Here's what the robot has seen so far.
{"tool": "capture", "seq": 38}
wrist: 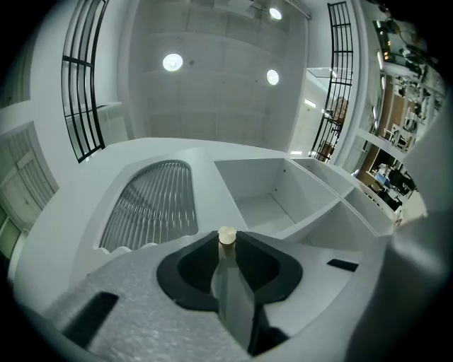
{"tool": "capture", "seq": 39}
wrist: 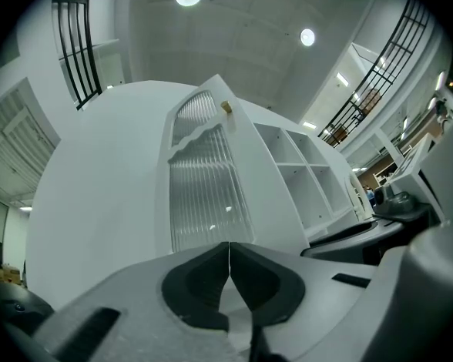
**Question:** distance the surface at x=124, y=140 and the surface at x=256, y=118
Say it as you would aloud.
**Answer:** one hundred twenty-nine centimetres

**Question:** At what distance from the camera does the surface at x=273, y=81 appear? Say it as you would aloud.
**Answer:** three hundred forty-seven centimetres

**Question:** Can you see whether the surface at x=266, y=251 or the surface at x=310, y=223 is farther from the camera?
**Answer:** the surface at x=310, y=223

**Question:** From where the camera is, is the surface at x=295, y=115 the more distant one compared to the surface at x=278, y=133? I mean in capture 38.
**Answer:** no

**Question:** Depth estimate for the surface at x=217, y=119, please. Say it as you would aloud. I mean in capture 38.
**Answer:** three hundred eighty-one centimetres

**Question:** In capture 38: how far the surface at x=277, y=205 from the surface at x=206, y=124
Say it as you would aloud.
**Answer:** four hundred eleven centimetres

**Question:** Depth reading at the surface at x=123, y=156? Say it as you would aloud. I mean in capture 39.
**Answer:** fifty-nine centimetres

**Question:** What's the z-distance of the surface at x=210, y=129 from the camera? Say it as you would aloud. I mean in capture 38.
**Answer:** three hundred ninety-seven centimetres

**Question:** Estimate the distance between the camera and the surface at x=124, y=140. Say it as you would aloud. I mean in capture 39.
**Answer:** sixty-five centimetres

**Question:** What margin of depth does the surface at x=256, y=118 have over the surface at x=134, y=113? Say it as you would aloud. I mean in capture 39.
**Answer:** forty-one centimetres

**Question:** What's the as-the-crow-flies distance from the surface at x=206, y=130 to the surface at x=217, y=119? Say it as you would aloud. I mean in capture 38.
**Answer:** fifty-nine centimetres

